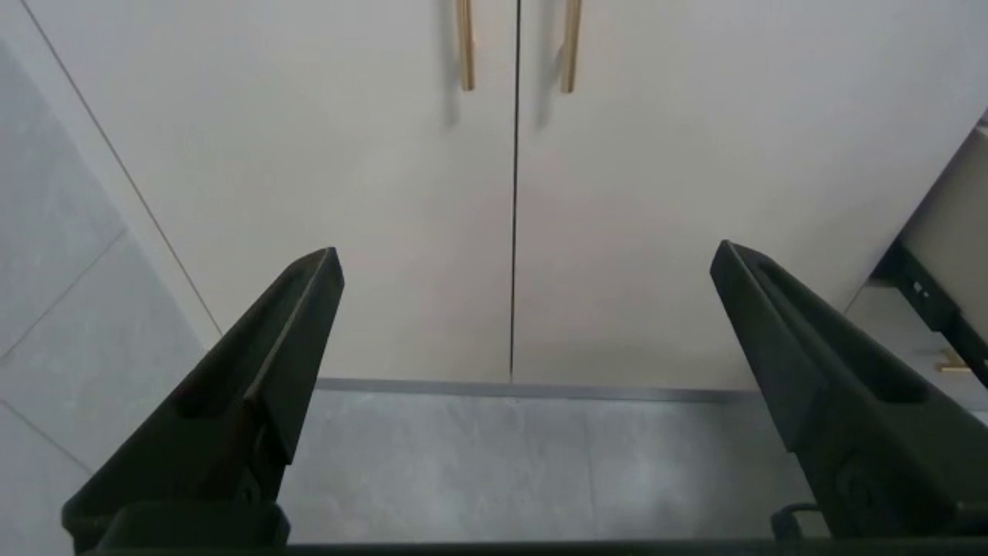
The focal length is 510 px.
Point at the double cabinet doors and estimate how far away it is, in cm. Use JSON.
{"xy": [664, 201], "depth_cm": 49.3}
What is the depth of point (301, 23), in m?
0.39
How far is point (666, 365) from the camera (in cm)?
67.8
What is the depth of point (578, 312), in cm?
60.9
